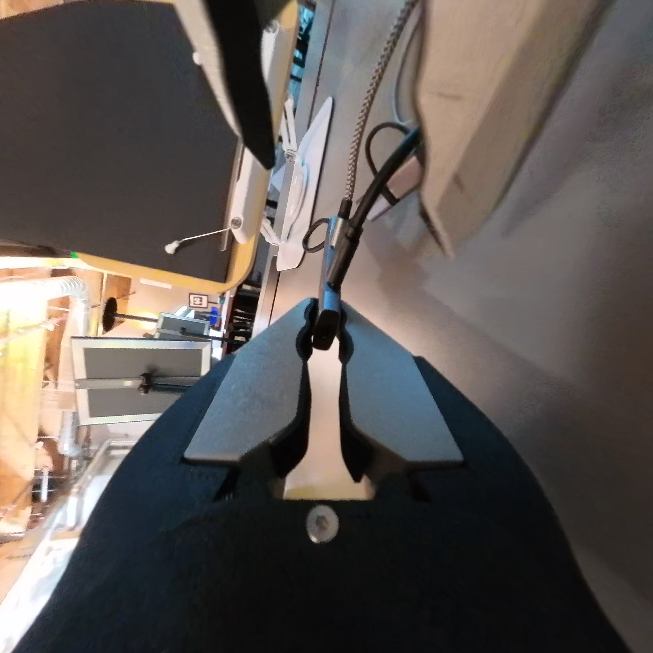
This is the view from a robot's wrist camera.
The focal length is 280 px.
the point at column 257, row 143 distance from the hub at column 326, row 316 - 3 inches
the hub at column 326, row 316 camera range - 4 inches
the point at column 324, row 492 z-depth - 9 inches
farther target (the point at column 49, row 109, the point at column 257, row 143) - the point at column 49, row 109
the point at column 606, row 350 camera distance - 3 inches
